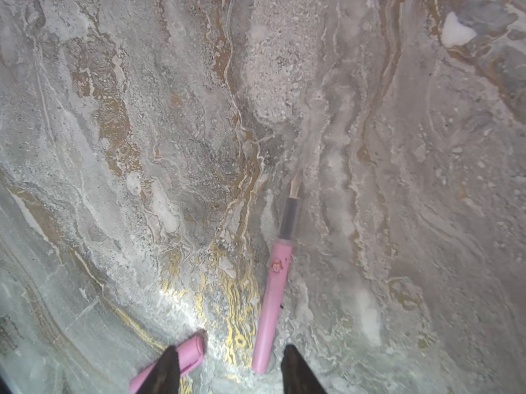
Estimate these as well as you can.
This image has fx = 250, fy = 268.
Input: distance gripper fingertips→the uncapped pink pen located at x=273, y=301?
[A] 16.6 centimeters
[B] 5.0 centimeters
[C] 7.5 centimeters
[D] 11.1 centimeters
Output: [C] 7.5 centimeters
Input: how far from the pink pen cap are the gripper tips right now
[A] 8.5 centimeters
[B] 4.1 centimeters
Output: [A] 8.5 centimeters
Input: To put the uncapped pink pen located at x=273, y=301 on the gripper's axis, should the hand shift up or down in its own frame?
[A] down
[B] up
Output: [A] down
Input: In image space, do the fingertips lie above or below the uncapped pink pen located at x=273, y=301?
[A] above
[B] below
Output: [B] below
